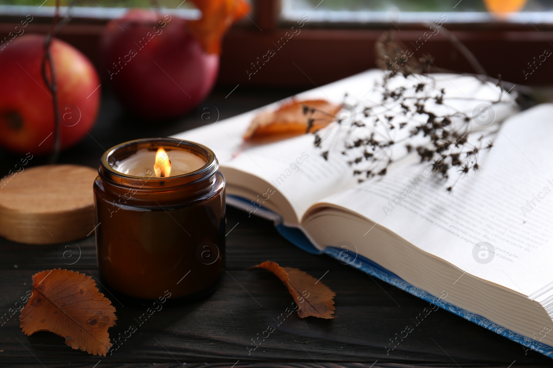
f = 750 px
The 3D distance between the red apple at (156, 64) and the amber glass candle jar at (160, 219) comes to 20.5 centimeters.
Width-wise, the red apple at (156, 64) comes in at 7.5 centimeters.
To grasp the amber glass candle jar, the gripper must open about 7.8 centimeters.
Of the amber glass candle jar and the red apple at (156, 64), the one with the larger depth is the red apple.
